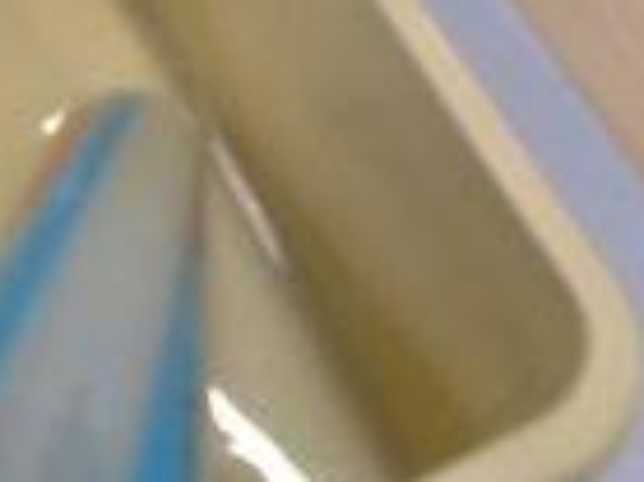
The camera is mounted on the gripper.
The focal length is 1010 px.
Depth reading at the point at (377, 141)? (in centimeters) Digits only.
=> 27.8
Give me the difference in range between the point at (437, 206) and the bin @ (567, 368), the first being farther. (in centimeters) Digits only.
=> 4.2
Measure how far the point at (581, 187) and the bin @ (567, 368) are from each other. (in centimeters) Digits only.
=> 20.3
